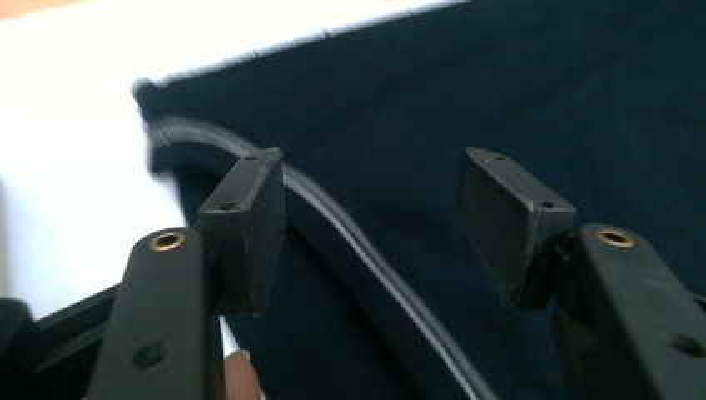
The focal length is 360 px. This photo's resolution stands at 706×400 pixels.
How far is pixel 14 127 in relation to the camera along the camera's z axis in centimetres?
18.9

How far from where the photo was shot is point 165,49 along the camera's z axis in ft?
0.76

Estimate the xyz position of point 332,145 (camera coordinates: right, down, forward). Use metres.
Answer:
(-0.011, -0.028, 0.185)

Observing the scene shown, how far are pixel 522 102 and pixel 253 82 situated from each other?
6.28 inches

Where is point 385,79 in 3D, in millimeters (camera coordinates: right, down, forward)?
(19, -71, 212)

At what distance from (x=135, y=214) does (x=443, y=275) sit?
5.63 inches

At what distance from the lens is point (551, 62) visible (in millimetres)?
237

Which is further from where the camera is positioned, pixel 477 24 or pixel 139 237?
pixel 477 24

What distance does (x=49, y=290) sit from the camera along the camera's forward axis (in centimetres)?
14.4

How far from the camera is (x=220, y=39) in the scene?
0.781ft

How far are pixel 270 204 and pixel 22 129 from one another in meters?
0.18

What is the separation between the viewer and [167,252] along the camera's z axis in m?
0.07

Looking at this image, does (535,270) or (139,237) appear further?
(139,237)

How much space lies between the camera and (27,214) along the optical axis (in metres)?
0.16

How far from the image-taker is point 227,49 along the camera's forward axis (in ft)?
0.76

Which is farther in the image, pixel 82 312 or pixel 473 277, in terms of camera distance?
pixel 473 277

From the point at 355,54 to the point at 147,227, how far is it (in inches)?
6.04

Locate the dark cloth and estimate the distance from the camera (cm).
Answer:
(502, 85), 22.1 cm
